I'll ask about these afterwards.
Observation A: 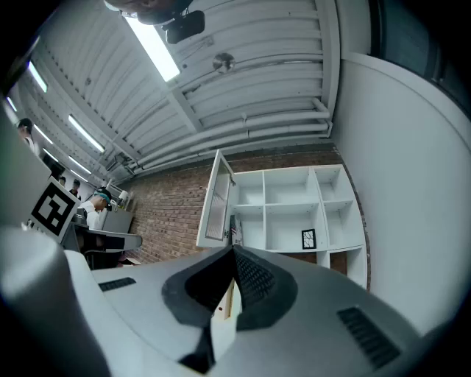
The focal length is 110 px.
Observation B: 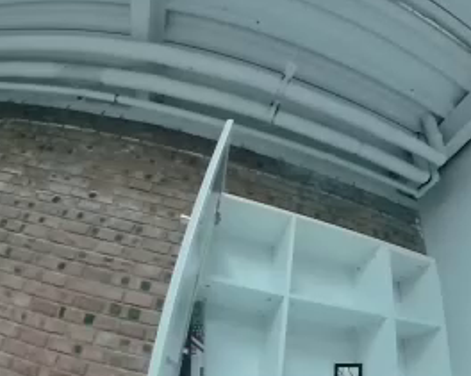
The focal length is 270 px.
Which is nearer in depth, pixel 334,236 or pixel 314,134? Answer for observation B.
Pixel 334,236
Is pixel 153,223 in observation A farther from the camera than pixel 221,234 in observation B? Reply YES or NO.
YES
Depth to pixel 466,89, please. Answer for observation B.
132 cm
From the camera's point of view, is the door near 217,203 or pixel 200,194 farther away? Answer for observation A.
Pixel 200,194
